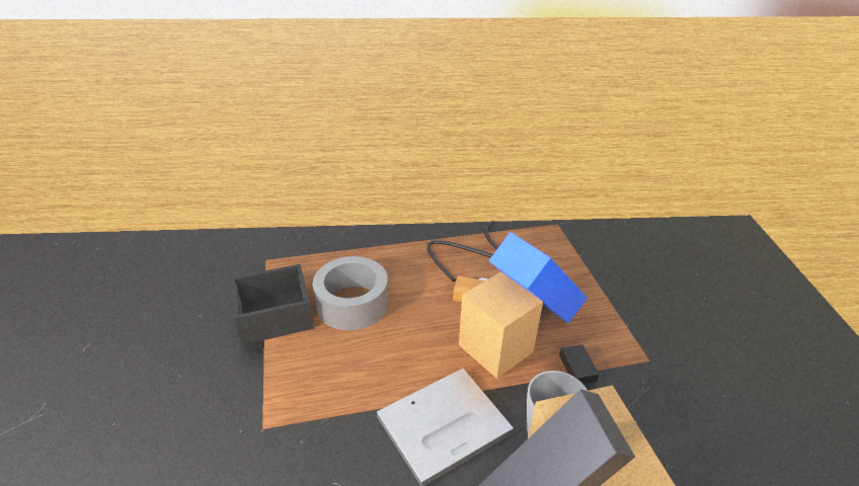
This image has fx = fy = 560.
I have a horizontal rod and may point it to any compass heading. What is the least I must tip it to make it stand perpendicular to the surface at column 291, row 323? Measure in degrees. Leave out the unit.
0

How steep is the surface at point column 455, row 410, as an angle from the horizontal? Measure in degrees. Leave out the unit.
0

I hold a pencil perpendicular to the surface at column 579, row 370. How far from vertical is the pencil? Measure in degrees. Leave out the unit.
1

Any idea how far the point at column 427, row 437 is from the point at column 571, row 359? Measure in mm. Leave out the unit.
219

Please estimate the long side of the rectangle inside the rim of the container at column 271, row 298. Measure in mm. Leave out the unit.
88

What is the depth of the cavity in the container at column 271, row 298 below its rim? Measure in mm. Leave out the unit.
47

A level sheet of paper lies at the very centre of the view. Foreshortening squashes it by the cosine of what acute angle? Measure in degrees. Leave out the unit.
52

